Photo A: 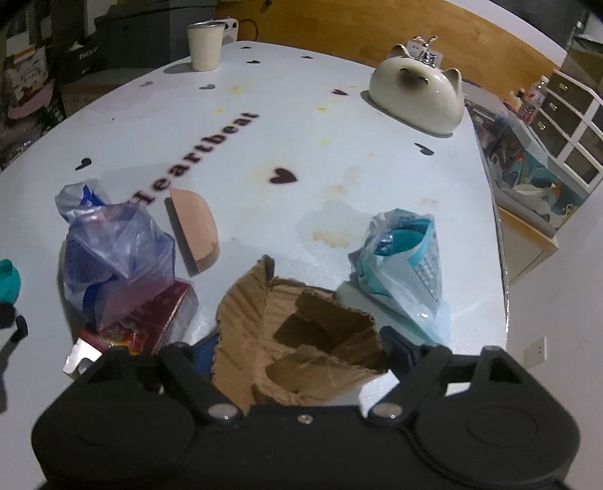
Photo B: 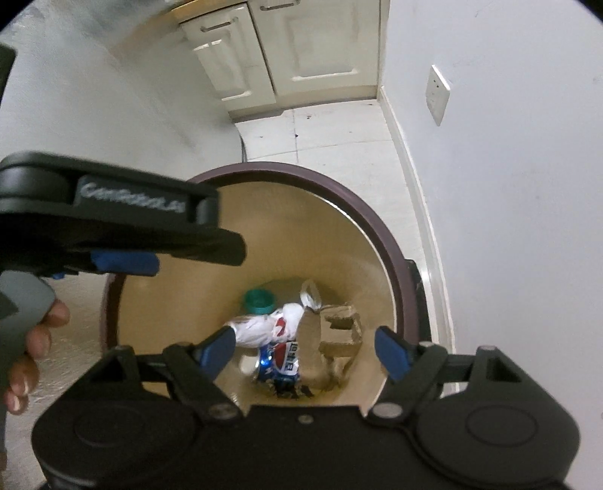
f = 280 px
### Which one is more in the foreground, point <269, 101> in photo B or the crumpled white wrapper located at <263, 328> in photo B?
That would be the crumpled white wrapper located at <263, 328> in photo B.

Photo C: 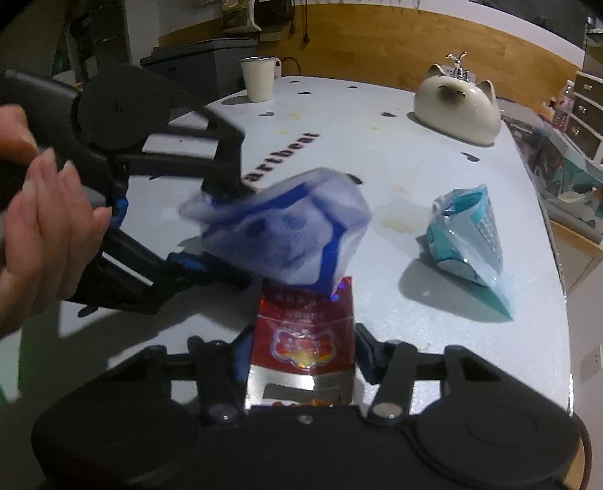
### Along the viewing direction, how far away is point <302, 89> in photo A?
43.1 cm.

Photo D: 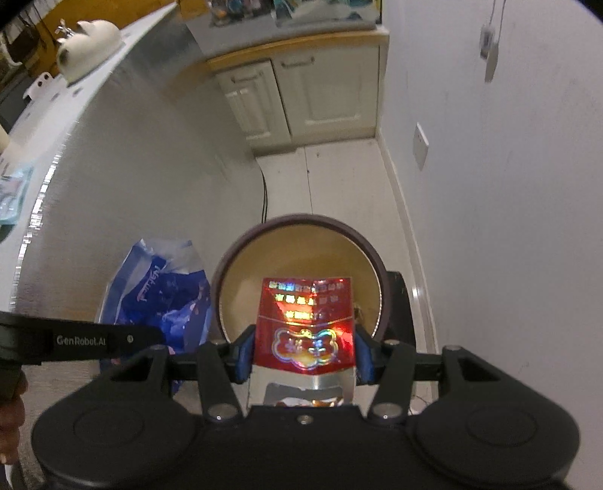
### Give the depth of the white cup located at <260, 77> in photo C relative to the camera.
That's 51.6 cm.

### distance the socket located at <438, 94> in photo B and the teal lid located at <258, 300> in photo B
They're about 50.9 cm apart.

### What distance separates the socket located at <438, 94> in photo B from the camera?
Looks like 43.9 cm.

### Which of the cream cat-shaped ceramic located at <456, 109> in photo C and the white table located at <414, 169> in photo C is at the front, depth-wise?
The white table is closest.

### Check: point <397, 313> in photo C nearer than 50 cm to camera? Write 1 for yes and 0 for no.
1

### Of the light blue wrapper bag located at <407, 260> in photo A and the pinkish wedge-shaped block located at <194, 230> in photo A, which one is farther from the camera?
The pinkish wedge-shaped block is farther.

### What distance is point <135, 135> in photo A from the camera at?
Maybe 29.3 cm.

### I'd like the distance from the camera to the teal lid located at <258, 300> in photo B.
That's 39.3 cm.

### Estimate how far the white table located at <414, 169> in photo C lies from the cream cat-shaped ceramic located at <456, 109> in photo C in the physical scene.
It comes to 19.9 cm.

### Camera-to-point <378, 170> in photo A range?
Estimated at 30.7 cm.

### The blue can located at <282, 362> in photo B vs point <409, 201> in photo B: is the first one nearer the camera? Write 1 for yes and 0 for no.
1

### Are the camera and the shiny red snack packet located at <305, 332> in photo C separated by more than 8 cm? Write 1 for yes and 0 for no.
1

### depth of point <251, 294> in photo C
Around 19.7 cm.

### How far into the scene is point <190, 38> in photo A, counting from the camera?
39.0 cm.

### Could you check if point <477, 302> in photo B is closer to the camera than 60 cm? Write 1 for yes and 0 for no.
1

